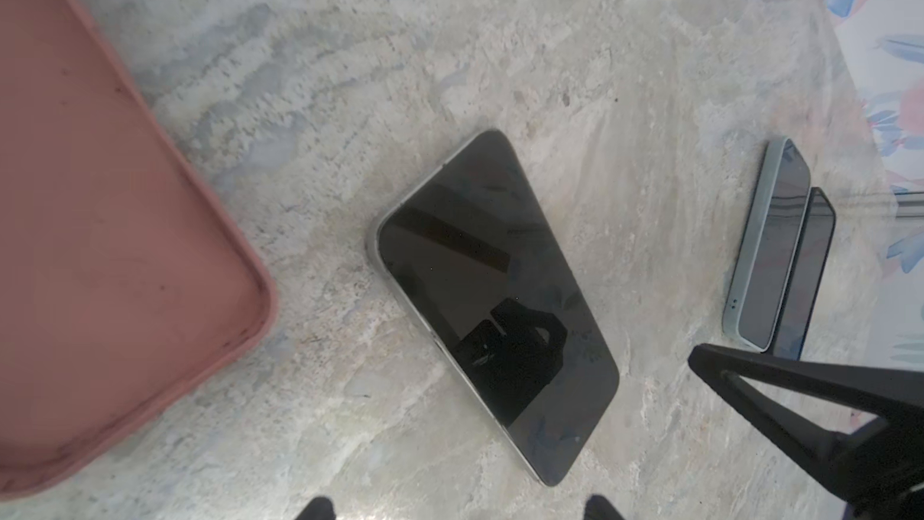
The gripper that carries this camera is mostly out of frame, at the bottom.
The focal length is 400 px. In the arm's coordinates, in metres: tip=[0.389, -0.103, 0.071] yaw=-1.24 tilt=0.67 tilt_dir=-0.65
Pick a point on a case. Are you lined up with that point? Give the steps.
Case: pixel (56, 234)
Where the gripper would land if it went straight down: (363, 424)
Gap right in the picture ~ -0.074 m
Gap up in the picture ~ 0.064 m
Picture right, in the arm's axes = (cos(yaw), sin(yaw)) = (cos(-1.24), sin(-1.24)) = (0.325, -0.946)
Picture up, in the arm's axes = (-sin(yaw), cos(yaw)) = (0.946, 0.325)
Move = gap right * picture right + gap up * picture up = -0.074 * (0.325, -0.946) + 0.064 * (0.946, 0.325) = (0.036, 0.091) m
New position = tip + move = (0.389, -0.103) + (0.036, 0.091) = (0.425, -0.012) m
Length of the move = sqrt(0.036**2 + 0.091**2) = 0.098 m
Lined up (within 0.02 m)? 0.098 >= 0.02, so no
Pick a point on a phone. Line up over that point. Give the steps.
Phone: pixel (496, 305)
Where the gripper would land if it went straight down: (363, 424)
Gap right in the picture ~ 0.054 m
Gap up in the picture ~ 0.037 m
Picture right, in the arm's axes = (cos(yaw), sin(yaw)) = (cos(-1.24), sin(-1.24)) = (0.325, -0.946)
Picture up, in the arm's axes = (-sin(yaw), cos(yaw)) = (0.946, 0.325)
Move = gap right * picture right + gap up * picture up = 0.054 * (0.325, -0.946) + 0.037 * (0.946, 0.325) = (0.053, -0.039) m
New position = tip + move = (0.389, -0.103) + (0.053, -0.039) = (0.442, -0.142) m
Length of the move = sqrt(0.053**2 + (-0.039)**2) = 0.066 m
Lined up before moving (within 0.02 m)? 0.066 >= 0.02, so no
